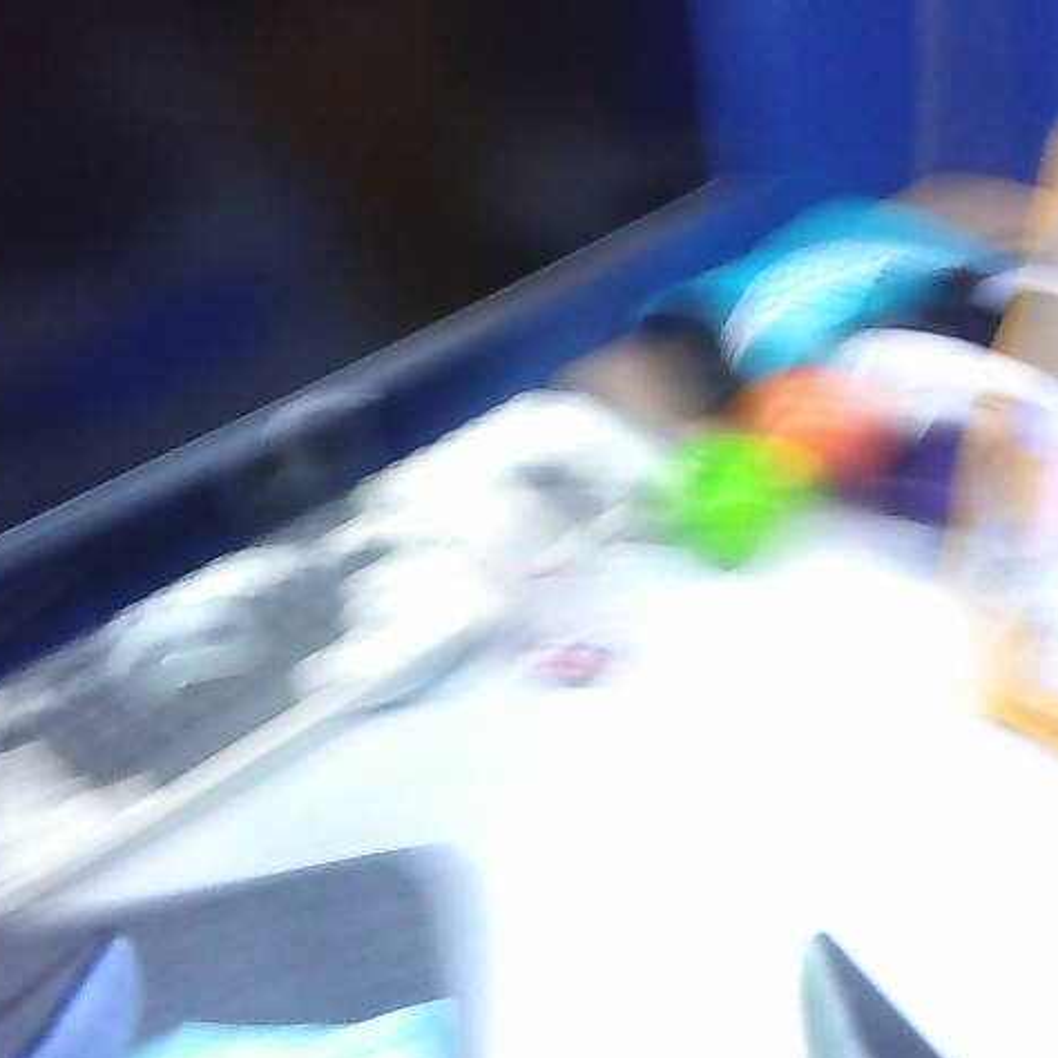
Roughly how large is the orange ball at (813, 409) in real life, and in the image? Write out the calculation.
True size ≈ 10.2 cm
Opposite edges: (766, 380), (893, 459)
Size in pixels = sqrt((893 - 766)^2 + (459 - 380)^2) = 150 px
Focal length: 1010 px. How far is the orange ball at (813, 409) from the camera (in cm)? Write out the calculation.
Depth = focal length * true size / size in pixels = 1010 * 10.2 / 150 = 68.7 cm
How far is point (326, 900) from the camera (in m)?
0.470
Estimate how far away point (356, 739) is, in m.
0.580
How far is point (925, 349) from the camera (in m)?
0.636
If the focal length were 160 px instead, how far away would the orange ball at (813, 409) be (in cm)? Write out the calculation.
Depth = focal length * true size / size in pixels = 160 * 10.2 / 150 = 10.9 cm
